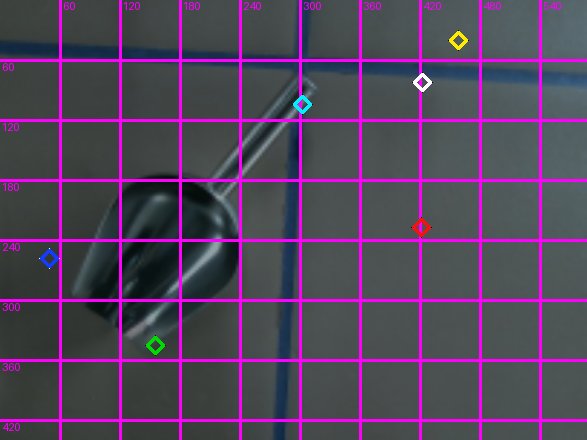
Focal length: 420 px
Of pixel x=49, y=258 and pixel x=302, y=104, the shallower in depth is pixel x=302, y=104.
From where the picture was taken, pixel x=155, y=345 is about 13.5 inches away.
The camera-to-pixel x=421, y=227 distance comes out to 13.1 inches.
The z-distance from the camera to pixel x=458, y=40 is 12.4 inches.
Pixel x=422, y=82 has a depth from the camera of 12.6 inches.
